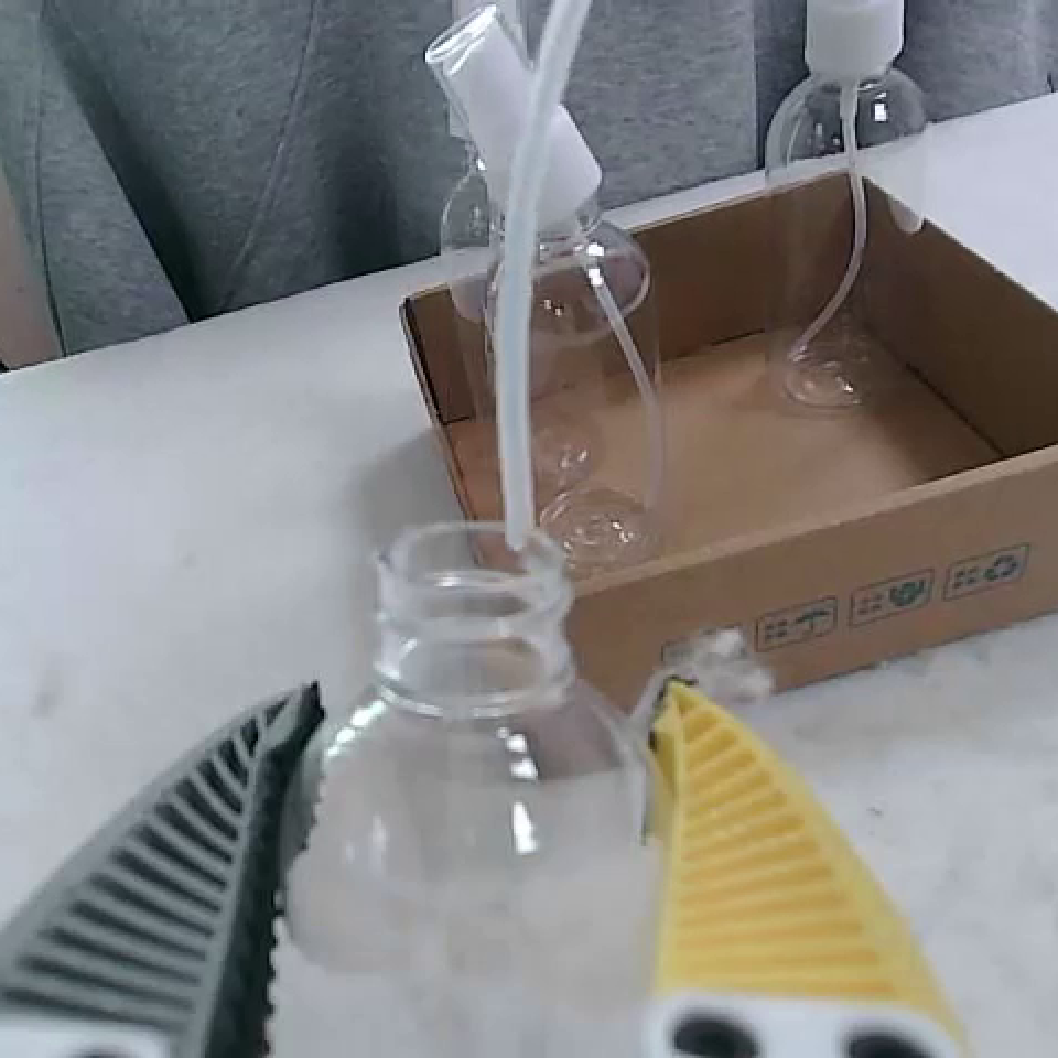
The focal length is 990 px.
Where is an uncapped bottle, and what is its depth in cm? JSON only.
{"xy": [461, 849], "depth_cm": 11.5}
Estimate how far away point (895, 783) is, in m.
0.22
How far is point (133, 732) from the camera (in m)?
0.28
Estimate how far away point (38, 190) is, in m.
0.47
